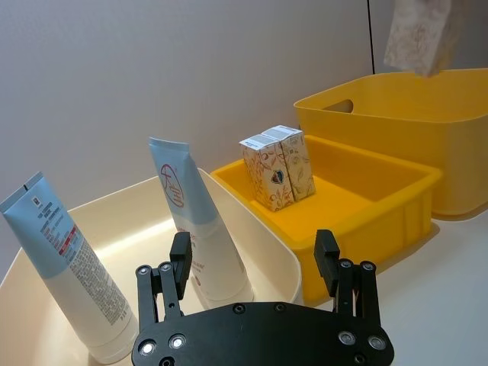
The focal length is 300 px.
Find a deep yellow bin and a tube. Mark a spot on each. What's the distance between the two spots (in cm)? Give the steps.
Deep yellow bin: pixel (422, 136), depth ≈ 30.1 cm
Tube: pixel (95, 308), depth ≈ 25.0 cm
Difference across the image ≈ 34.1 cm
Depth difference = 30.1 - 25.0 = 5.1 cm
Total distance = sqrt(difference across the image^2 + depth difference^2) = sqrt(34.1^2 + 5.1^2) = 34.5 cm
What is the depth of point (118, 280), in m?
0.39
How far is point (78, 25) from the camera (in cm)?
37.7
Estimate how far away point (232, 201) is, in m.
0.34
